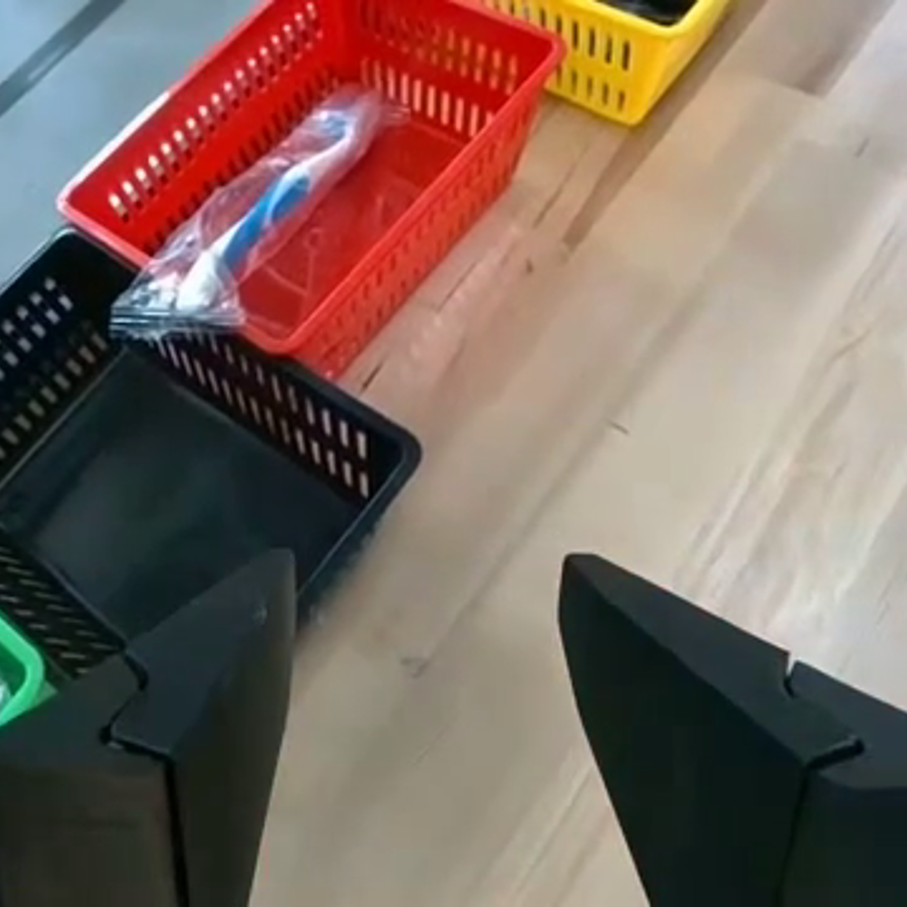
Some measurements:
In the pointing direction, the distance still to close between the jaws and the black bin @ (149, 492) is 17.6 cm.
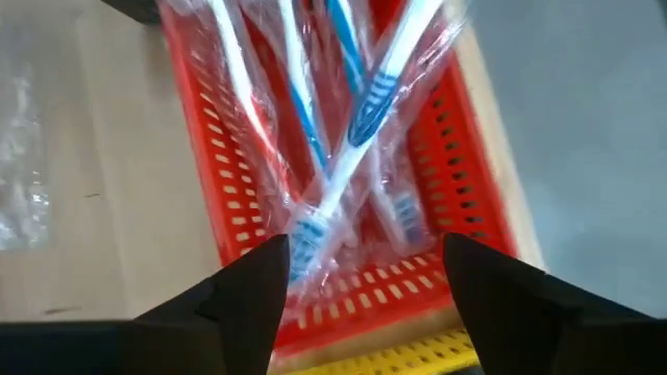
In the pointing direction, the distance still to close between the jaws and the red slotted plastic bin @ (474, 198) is 3.9 cm.
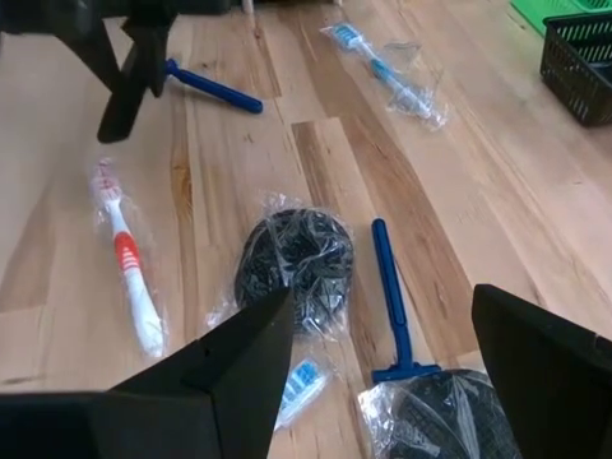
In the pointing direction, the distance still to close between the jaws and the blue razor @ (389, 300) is 12.8 cm.
